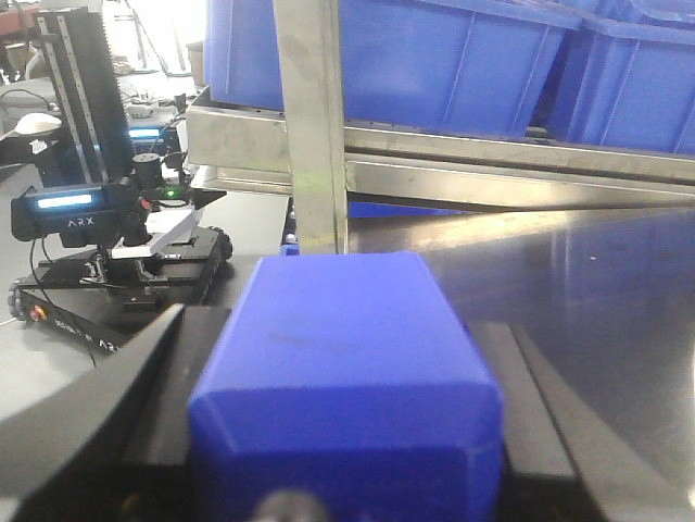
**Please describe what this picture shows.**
A blue block-like object is held between dark gripper jaws in the foreground, with a shiny metal surface, a metal frame, blue plastic containers and black robotic equipment behind it.

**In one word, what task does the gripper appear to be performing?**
Grasping

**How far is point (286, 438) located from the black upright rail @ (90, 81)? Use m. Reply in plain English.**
Straight line: 1.407m.

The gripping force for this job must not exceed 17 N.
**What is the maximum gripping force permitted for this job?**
The maximum permitted gripping force is 17 N.

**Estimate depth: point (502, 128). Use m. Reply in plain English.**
About 0.737m.

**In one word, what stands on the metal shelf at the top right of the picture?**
Bins

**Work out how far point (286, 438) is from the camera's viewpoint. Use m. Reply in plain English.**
The depth is 0.070m.

